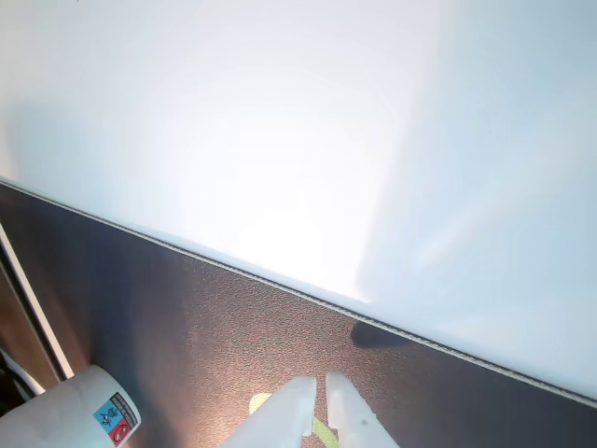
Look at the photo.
1. Find the distance between the surface at (445,369) and the camera.
[a] 8.7 centimeters [b] 15.4 centimeters
[a] 8.7 centimeters
2. Who's closer to the camera, the surface at (406,411) or the surface at (145,311)?
[a] the surface at (145,311) [b] the surface at (406,411)
[b] the surface at (406,411)
3. need distance the surface at (406,411) to the surface at (544,251)
[a] 3.4 centimeters [b] 11.8 centimeters [c] 22.1 centimeters [d] 6.3 centimeters
[d] 6.3 centimeters
4. What's the z-distance of the surface at (52,258) from the camera?
[a] 17.0 centimeters [b] 11.5 centimeters
[a] 17.0 centimeters
5. how much deeper in the frame is the surface at (444,396) than the surface at (544,251)
I need it in cm.
2.1 centimeters
6. Roughly how far is the surface at (145,311) from the surface at (445,369) in the actual scene?
[a] 12.7 centimeters [b] 6.0 centimeters
[a] 12.7 centimeters
7. depth of the surface at (101,379)
[a] 17.5 centimeters [b] 8.1 centimeters
[a] 17.5 centimeters
